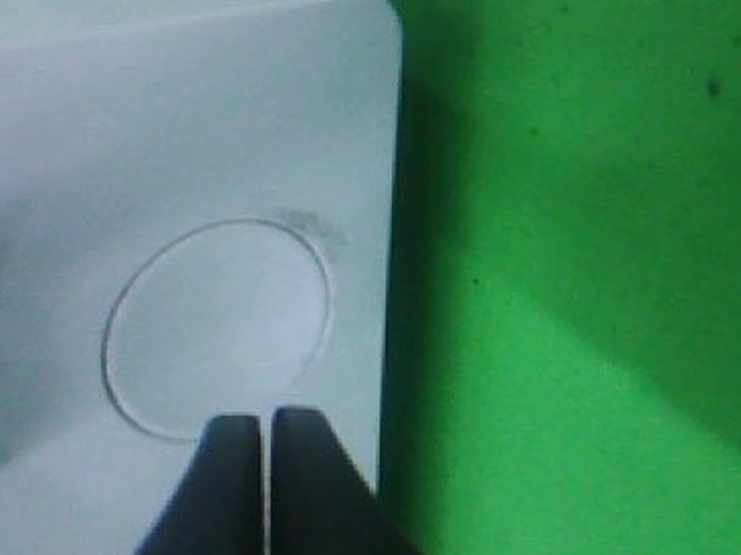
The round button located at (x=215, y=327) width (meters)? Tell me briefly.
0.034 meters
